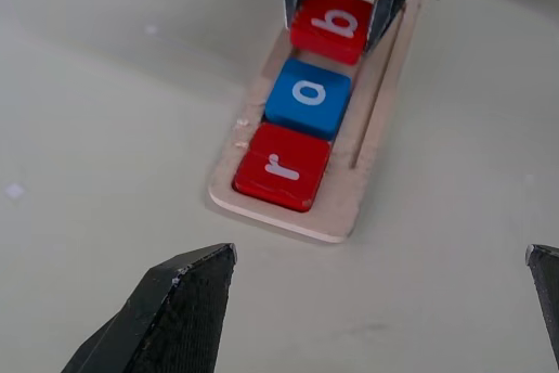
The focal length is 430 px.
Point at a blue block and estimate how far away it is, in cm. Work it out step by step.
Position in the image: (308, 99)
Edge pixels: (274, 88), (344, 111)
Size in the image = sqrt((344 - 274)^2 + (111 - 88)^2) = 74 px
Physical size ≈ 3.0 cm
Depth = focal length * physical size / size in the image = 430 * 3.0 / 74 = 17.4 cm
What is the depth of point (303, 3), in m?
0.170
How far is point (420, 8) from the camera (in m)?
0.211
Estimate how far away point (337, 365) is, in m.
0.144
